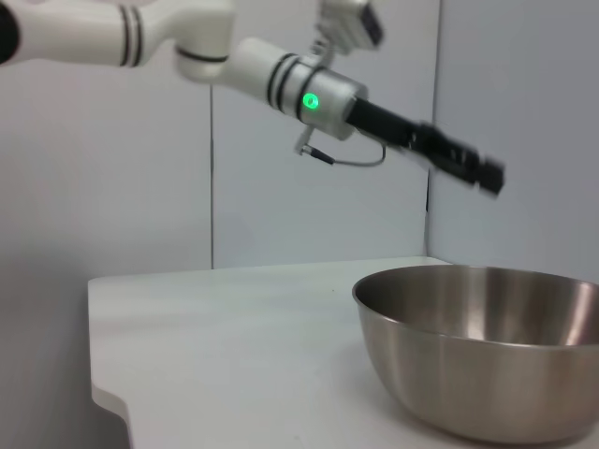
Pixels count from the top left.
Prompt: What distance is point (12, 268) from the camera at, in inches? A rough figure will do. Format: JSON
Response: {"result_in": 32}

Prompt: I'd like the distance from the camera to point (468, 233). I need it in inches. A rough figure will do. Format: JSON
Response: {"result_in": 38}

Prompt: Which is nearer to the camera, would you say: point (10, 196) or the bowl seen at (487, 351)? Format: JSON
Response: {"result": "bowl seen at (487, 351)"}

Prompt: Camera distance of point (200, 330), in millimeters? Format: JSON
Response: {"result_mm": 627}

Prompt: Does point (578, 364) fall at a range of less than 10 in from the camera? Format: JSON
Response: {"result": false}

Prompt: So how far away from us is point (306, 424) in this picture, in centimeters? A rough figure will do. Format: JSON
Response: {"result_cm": 42}

